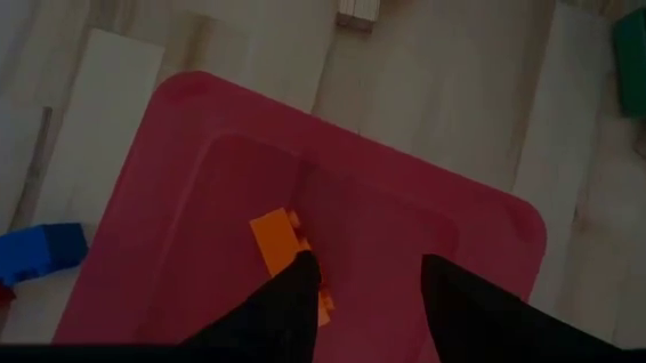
How much more forward travel do the fingers need to be level with the blue brick at (x=38, y=250)? No need to be exact.

about 6 centimeters

Determine if the blue brick at (x=38, y=250) is positioned left of the end effector. (yes/no)

yes

